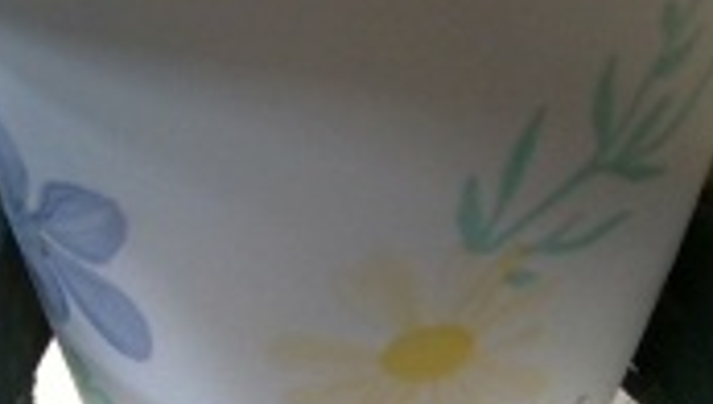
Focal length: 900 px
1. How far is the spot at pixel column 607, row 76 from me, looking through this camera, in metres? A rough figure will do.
Roughly 0.05 meters from the viewpoint.
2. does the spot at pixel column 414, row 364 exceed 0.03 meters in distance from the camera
yes
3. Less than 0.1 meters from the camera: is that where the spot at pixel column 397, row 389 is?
yes
